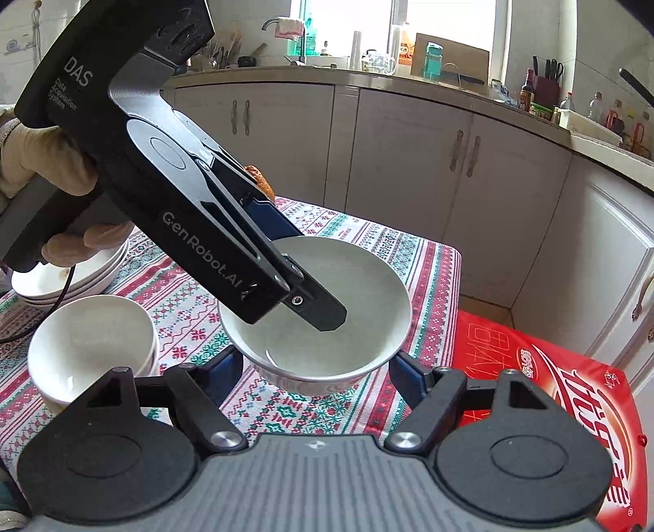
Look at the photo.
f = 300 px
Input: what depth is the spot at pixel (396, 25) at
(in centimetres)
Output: approx. 106.1 centimetres
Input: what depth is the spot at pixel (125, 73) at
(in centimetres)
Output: approx. 7.9 centimetres
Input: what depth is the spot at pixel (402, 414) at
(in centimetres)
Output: approx. 22.6 centimetres
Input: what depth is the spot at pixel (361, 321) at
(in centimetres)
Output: approx. 17.9 centimetres
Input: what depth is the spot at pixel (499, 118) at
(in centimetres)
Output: approx. 70.6 centimetres
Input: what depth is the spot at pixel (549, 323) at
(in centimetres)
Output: approx. 70.1 centimetres
